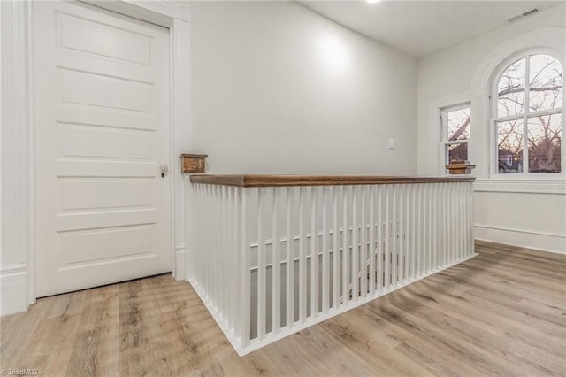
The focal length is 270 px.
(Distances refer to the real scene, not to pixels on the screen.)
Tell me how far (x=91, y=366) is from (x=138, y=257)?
3.25 feet

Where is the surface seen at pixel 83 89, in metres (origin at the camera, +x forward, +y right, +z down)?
(1.80, -1.34, -0.66)

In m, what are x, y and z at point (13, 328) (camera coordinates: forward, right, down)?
(1.36, -1.36, 0.71)

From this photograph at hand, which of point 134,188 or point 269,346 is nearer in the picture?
point 269,346

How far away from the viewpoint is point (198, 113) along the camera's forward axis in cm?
211

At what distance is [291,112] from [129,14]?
150cm

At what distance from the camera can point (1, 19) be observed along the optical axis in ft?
4.95

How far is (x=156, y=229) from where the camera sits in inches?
81.8

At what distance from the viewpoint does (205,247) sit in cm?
176

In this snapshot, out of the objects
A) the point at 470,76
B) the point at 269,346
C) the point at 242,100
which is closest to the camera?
the point at 269,346

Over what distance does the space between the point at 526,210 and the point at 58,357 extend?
414 centimetres

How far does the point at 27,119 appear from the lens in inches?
63.3

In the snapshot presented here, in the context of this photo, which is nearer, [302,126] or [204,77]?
[204,77]

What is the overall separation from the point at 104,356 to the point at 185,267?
899 mm

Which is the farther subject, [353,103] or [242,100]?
[353,103]

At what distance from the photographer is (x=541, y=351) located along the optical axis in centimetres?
120

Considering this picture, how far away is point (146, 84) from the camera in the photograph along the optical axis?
202cm

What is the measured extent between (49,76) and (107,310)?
4.92 ft

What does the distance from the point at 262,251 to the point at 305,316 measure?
0.47 m

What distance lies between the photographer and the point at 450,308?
1.59 m

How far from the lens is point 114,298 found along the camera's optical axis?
1696mm

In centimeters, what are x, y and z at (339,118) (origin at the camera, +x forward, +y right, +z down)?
(312, 65, -82)

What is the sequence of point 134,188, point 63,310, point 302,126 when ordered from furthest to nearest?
1. point 302,126
2. point 134,188
3. point 63,310
